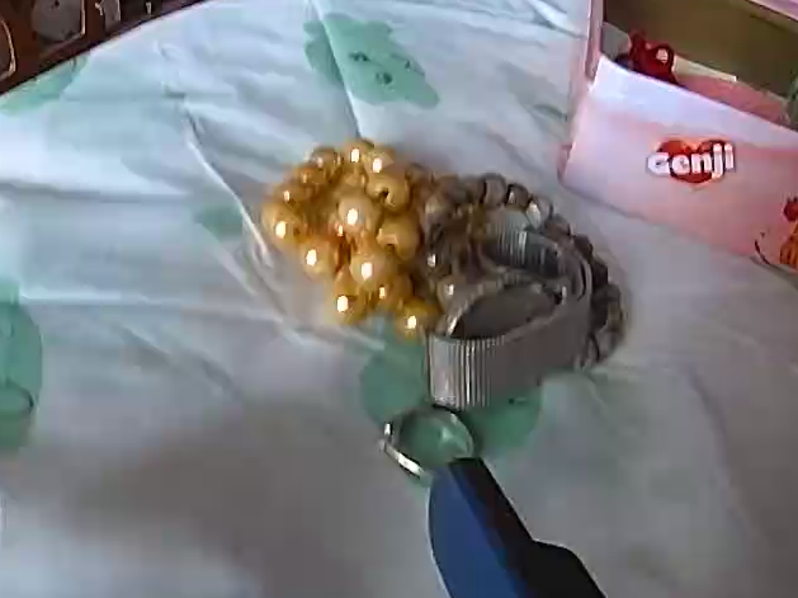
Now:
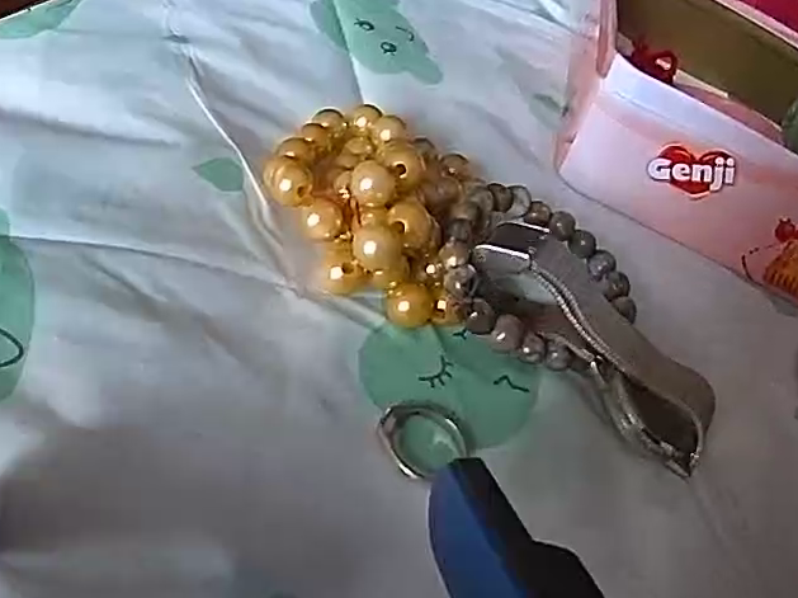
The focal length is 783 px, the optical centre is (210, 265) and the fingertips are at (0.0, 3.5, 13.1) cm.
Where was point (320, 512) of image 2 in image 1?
[321, 531]
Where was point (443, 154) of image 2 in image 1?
[439, 176]
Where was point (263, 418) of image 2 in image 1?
[265, 448]
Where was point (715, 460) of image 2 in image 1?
[731, 447]
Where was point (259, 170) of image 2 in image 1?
[257, 215]
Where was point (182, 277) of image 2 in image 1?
[184, 325]
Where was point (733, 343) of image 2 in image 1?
[747, 329]
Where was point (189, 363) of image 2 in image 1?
[192, 405]
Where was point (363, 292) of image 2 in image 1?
[367, 319]
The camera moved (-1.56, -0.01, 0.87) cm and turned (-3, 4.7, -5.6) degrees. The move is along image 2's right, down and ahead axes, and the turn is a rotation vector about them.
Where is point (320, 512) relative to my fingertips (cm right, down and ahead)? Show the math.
Match in image 1: (321, 531)
Lens distortion: small
Without the rotation = (321, 531) rotated by (3, -4.7, 5.6) degrees = (231, 491)
Disparity in x = 231 - 320 = -89 px
Pixels from centre = 231 - 210 = 21 px
Depth = (focal length * move right - pixels from centre * move ahead) / disparity = (783 * (-1.56) - 21 * 0.87) / (-89) = (-1221.48 - 18.27) / (-89) = -1239.75 / (-89) = 13.9 cm
Right of the camera ~ 2.0 cm
Down from the camera ~ 4.6 cm
Offset = (right, down, depth) - fingertips = (2.0, 4.6, 13.9) - (0.0, 3.5, 13.1) = (2.0, 1.1, 0.8) cm
Between the fingers? maybe
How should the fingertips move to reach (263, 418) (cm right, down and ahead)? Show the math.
Match in image 1: (265, 448)
Lens distortion: small
Without the rotation = (265, 448) rotated by (3, -4.7, 5.6) degrees = (185, 406)
Disparity in x = 185 - 263 = -78 px
Pixels from centre = 185 - 210 = -25 px
Depth = (focal length * move right - pixels from centre * move ahead) / disparity = (783 * (-1.56) - (-25) * 0.87) / (-78) = (-1221.48 - (-21.75)) / (-78) = -1199.73 / (-78) = 15.4 cm
Right of the camera = (x - centre x) * depth / focal length = (263 - 210) * 15.4 / 783 = 1.0 cm
Down from the camera = (y - centre y) * depth / focal length = (418 - 265) * 15.4 / 783 = 3.0 cm
Offset = (right, down, depth) - fingertips = (1.0, 3.0, 15.4) - (0.0, 3.5, 13.1) = (1.0, -0.5, 2.3) cm
Between the fingers? no
